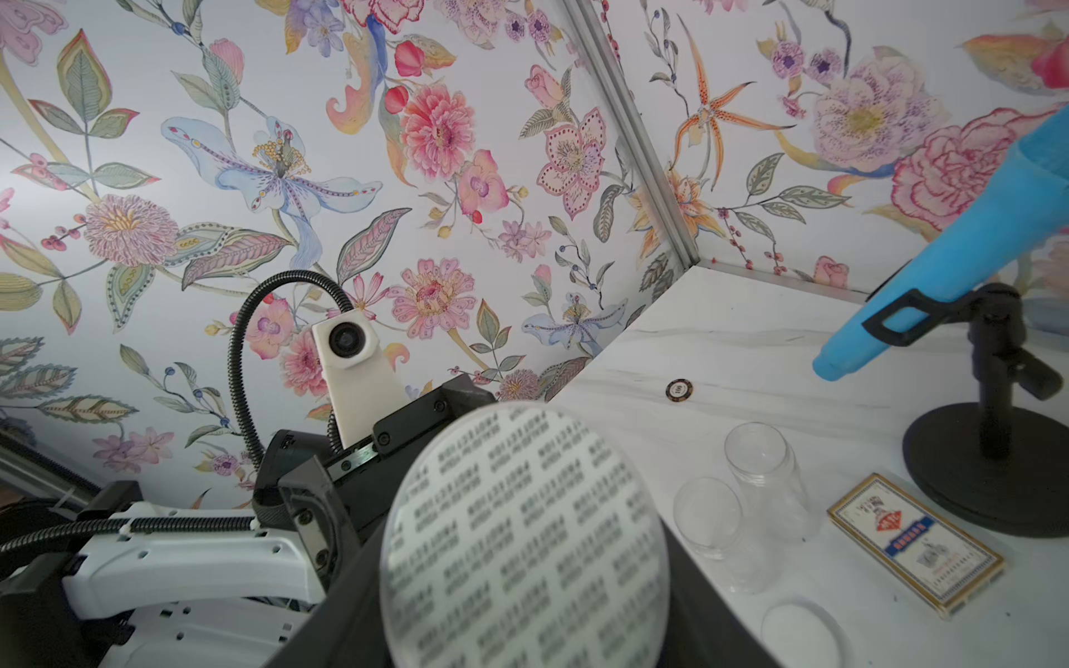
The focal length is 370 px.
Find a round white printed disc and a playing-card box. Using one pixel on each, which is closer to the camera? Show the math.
Round white printed disc: at (525, 562), depth ≈ 6.4 cm
Playing-card box: at (922, 548), depth ≈ 30.6 cm
Compare the depths: 6.4 < 30.6
Closer: round white printed disc
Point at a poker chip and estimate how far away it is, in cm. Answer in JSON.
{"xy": [677, 391], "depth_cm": 58.0}
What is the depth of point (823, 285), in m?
0.582
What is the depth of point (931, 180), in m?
0.385
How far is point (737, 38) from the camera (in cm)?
45.1
